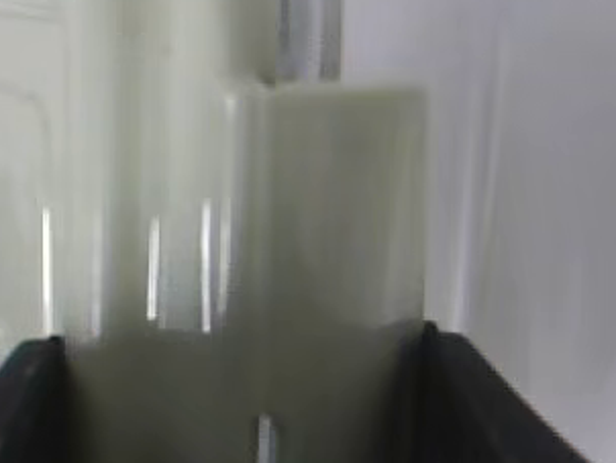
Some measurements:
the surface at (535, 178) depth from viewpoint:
18.5 centimeters
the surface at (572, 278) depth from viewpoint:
18.0 centimeters
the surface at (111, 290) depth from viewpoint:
10.4 centimeters
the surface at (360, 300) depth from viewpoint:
9.8 centimeters
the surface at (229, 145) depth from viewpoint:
9.2 centimeters
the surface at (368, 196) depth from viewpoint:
9.6 centimeters
